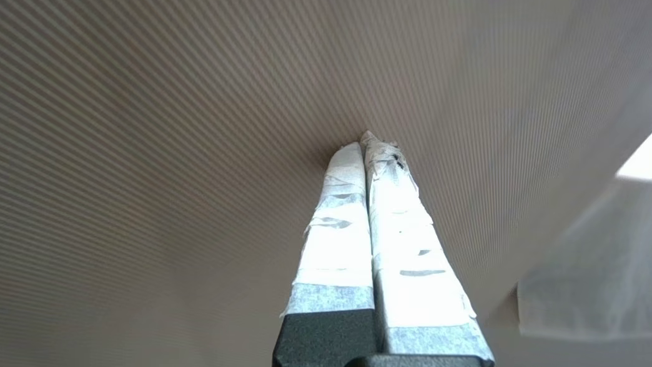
Ranking the point at (533, 349) and the point at (638, 256) by depth, the farther comes out as the point at (533, 349).
The segment joining the point at (651, 213) and the point at (533, 349) has a length of 250 mm.
Measured from the camera, the point at (641, 296) is 521 mm away.
The real-world distance between the point at (638, 256) and the point at (641, 169) is approximately 126 mm.
The estimated depth of the point at (651, 213) from the camera is 459 mm.
Along the camera's viewing axis, the point at (641, 169) is 437 mm out.
The scene depth at the point at (622, 205) is 452 mm.
